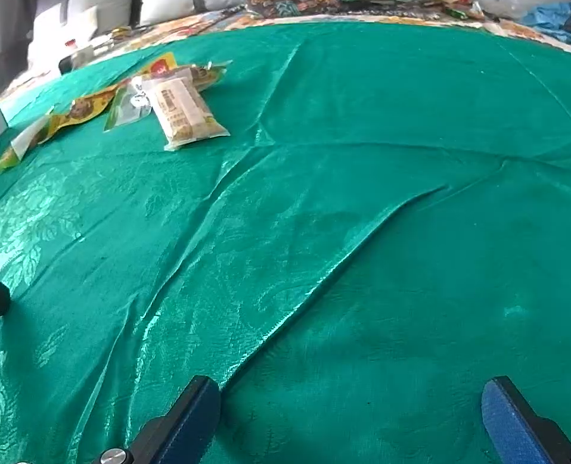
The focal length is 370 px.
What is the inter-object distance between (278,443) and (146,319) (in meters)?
0.08

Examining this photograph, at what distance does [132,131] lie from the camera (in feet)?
0.93

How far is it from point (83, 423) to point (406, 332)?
0.431 ft

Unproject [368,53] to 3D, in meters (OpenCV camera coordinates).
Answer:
(0.077, -0.186, 0.342)

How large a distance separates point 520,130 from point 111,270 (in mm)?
269

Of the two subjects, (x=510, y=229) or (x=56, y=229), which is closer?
(x=510, y=229)

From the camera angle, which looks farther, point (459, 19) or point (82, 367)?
point (459, 19)

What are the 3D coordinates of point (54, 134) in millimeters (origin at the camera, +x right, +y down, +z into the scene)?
(-254, -113, 335)

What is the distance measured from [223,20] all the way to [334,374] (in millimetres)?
1041

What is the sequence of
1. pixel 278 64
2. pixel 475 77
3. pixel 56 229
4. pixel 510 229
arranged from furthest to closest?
pixel 278 64, pixel 475 77, pixel 56 229, pixel 510 229

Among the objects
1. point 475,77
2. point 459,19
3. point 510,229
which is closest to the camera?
point 510,229

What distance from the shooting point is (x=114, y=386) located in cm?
12.5

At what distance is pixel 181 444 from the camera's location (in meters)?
0.08

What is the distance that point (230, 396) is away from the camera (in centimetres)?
11.7

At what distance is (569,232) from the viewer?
144 mm

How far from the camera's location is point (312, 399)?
11.2 centimetres

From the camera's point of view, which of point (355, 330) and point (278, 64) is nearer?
point (355, 330)

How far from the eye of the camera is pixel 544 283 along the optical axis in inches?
5.00

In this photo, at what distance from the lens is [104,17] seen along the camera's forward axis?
44.36 inches

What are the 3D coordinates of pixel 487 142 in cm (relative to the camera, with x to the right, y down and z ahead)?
(12.5, -6.2, 20.6)

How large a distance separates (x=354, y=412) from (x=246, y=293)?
65mm

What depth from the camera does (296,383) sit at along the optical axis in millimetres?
117

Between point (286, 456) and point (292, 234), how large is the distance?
96mm
